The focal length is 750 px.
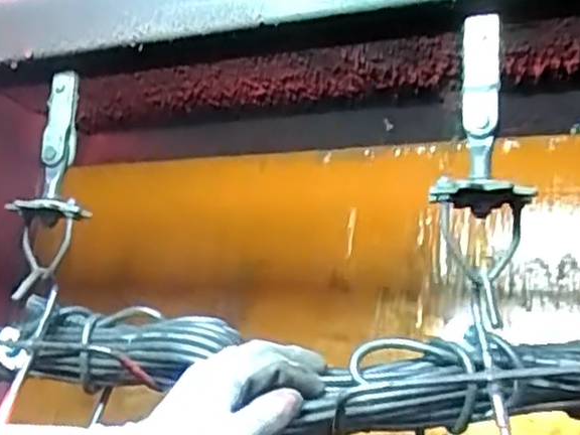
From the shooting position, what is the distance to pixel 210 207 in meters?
1.524

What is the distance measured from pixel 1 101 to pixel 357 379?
1.284 m

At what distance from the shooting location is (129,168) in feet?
5.145

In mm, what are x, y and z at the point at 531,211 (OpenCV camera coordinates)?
(413, -9, 1280)

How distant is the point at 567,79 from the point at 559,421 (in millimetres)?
585

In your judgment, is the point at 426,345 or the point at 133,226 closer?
the point at 426,345

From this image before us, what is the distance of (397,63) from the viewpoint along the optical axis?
53.27 inches

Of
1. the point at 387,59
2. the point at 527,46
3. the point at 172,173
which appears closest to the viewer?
the point at 527,46

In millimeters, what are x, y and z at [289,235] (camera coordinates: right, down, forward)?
(-1, 34, 1454)

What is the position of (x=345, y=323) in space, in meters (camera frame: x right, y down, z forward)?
(0.105, 0.200, 1.404)

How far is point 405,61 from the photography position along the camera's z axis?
1336mm

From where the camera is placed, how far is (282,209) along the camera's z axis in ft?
4.799

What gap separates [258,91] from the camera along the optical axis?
1.527m

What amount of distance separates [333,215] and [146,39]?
803 mm

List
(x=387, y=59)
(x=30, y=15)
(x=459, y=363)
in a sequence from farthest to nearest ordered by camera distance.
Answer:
1. (x=387, y=59)
2. (x=30, y=15)
3. (x=459, y=363)

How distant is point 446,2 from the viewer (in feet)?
1.849

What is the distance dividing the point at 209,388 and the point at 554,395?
0.265 m

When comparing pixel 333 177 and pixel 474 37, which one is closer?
pixel 474 37

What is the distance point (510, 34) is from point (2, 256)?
43.07 inches

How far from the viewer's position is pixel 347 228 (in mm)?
1398

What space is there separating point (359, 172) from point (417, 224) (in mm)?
148

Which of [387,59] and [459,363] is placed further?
[387,59]

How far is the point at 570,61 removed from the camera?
49.25 inches
